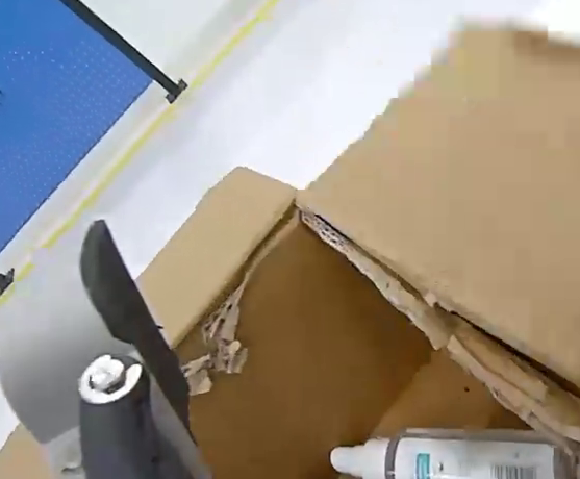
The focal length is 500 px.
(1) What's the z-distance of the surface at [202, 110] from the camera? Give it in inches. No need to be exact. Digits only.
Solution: 98
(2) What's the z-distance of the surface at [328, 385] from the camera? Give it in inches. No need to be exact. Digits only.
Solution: 11
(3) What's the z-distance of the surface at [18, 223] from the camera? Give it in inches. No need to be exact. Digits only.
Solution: 112
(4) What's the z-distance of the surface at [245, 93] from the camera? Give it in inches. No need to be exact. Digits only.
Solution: 91
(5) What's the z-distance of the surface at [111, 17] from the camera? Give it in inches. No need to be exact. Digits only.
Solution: 101
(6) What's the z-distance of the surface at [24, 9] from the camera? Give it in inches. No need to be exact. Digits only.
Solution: 95
